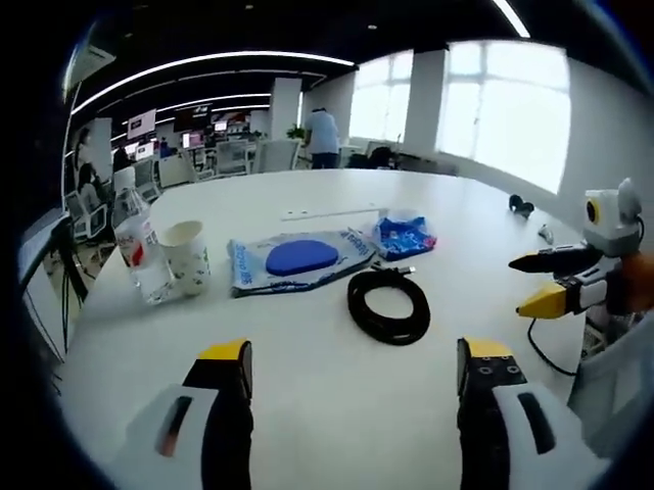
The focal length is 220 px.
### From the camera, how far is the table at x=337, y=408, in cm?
14.4 cm.

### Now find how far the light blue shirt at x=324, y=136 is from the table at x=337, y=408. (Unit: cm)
313.1 cm.

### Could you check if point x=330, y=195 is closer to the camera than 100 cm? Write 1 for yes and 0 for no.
1

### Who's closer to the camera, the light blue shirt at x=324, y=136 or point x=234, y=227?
Point x=234, y=227.

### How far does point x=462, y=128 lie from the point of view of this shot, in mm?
2152 mm.

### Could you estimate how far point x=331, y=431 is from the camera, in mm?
125 mm.

